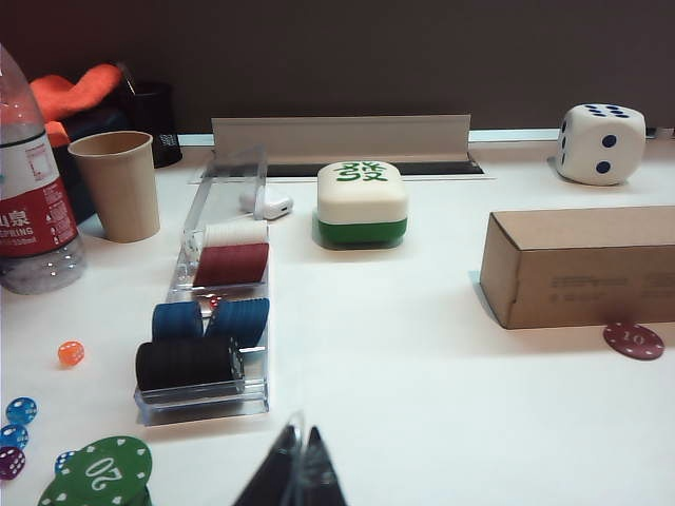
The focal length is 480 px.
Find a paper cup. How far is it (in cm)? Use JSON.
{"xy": [115, 186], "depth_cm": 44.3}
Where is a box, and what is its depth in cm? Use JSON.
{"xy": [579, 264], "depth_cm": 33.2}
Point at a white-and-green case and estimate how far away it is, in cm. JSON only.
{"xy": [363, 203], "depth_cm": 43.4}
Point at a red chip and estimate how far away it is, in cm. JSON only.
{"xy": [633, 341], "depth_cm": 33.9}
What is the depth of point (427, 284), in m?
0.41
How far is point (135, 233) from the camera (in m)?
0.47
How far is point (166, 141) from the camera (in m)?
0.67
